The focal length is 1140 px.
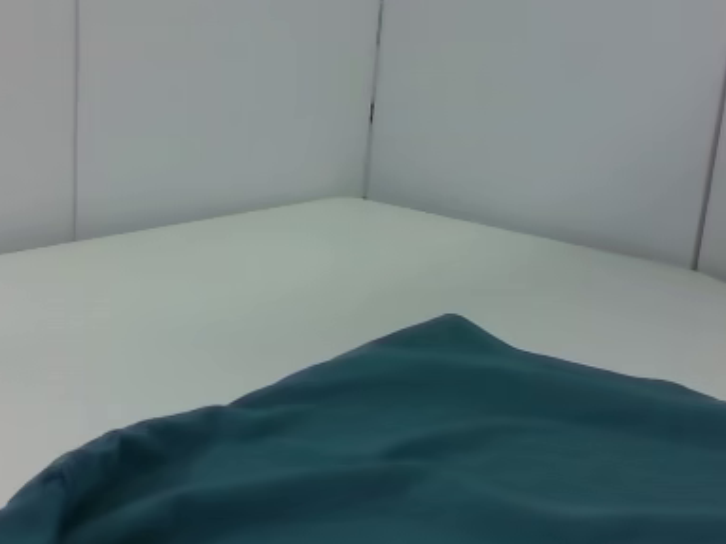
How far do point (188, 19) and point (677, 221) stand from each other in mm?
480

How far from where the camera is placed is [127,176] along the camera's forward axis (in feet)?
3.393

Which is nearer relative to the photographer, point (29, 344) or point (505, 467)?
point (505, 467)

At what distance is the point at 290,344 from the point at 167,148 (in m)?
0.377

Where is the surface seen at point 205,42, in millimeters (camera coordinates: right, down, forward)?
(-148, -216, 1067)

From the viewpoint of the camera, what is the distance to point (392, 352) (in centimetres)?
70.8

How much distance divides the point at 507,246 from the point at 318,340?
0.374 metres

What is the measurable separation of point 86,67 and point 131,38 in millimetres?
54

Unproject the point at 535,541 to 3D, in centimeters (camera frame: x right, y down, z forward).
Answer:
(7.3, 11.5, 49.7)

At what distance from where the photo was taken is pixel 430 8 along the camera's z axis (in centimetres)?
119.6

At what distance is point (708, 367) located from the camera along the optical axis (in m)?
0.771

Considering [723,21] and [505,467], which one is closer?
[505,467]

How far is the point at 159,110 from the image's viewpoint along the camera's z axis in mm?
1045

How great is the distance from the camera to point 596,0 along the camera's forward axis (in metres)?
1.072

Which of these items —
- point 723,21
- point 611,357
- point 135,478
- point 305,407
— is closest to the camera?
point 135,478

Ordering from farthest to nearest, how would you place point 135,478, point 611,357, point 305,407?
point 611,357 → point 305,407 → point 135,478

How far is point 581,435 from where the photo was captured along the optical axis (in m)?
0.618

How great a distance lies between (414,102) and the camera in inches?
48.33

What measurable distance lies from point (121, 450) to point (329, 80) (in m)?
0.760

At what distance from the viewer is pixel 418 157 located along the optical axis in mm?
1233

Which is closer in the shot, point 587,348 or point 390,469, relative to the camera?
point 390,469

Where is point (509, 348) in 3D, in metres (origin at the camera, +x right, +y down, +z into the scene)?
(0.095, 0.050, 0.751)

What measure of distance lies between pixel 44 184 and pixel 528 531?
1.983 feet
